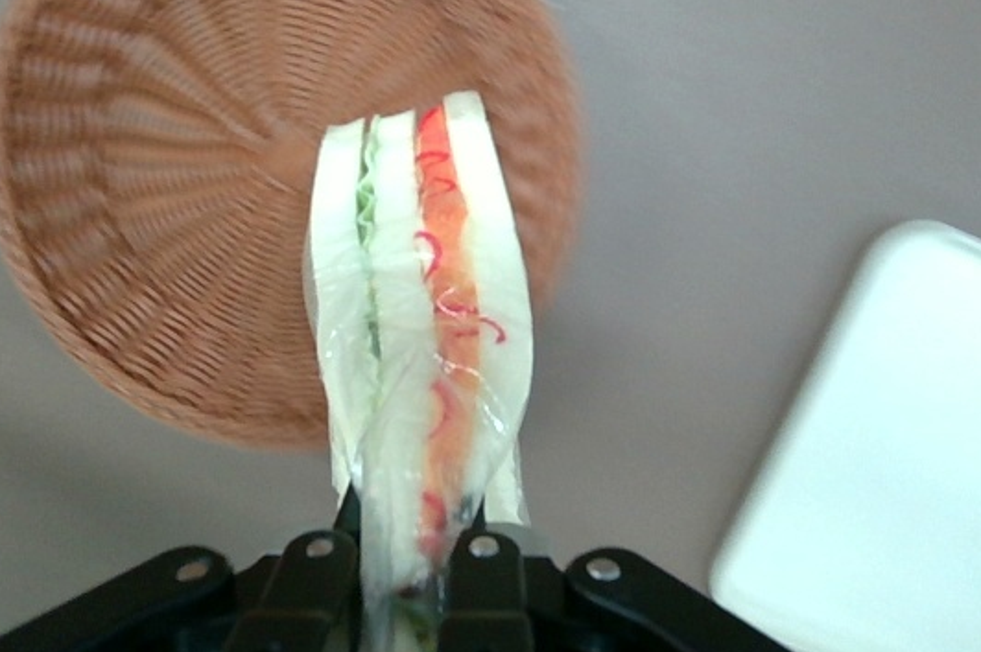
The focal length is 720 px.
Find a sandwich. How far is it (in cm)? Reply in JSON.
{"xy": [421, 334], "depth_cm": 15.3}
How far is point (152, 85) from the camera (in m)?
0.382
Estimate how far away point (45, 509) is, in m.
0.430
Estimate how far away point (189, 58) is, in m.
0.379
